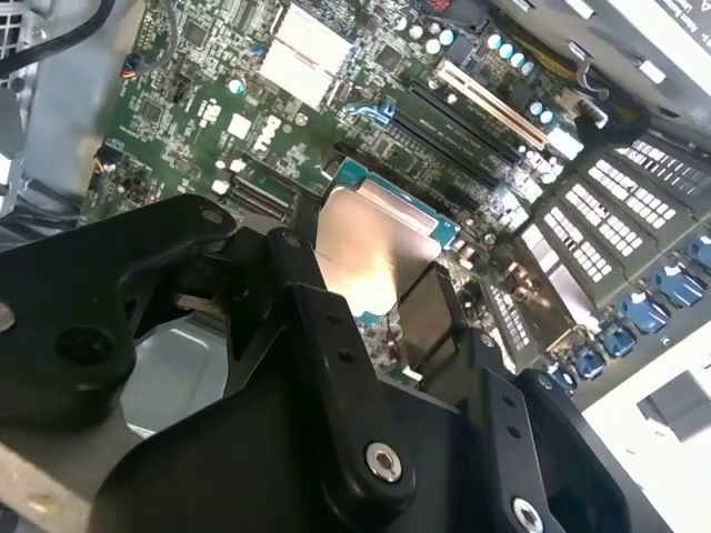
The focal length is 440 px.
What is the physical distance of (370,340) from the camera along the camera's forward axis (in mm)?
390

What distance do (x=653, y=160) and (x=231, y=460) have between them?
27.7 centimetres

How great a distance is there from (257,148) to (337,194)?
186 millimetres

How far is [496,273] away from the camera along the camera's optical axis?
0.306 m

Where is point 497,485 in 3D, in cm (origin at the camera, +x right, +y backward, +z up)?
(2.2, -6.8, -3.4)

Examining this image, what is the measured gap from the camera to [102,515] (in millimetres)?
50

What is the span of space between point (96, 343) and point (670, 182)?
0.269 m

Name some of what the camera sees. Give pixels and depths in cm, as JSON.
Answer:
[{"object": "green board", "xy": [199, 100], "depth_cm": 28.4}, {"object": "shiny cpu", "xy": [372, 250], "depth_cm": 14.5}]

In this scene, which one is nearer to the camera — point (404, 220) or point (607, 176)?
point (404, 220)

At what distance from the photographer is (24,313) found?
0.202ft

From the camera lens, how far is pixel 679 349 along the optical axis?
194 mm

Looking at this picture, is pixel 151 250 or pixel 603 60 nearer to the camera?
pixel 151 250

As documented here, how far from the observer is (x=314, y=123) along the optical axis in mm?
291

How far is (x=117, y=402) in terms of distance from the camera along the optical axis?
0.208ft

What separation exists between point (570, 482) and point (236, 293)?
84mm

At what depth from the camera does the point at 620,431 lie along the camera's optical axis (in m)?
0.499

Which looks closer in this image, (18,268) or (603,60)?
(18,268)

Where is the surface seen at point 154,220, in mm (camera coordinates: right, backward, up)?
(-43, -93, 10)
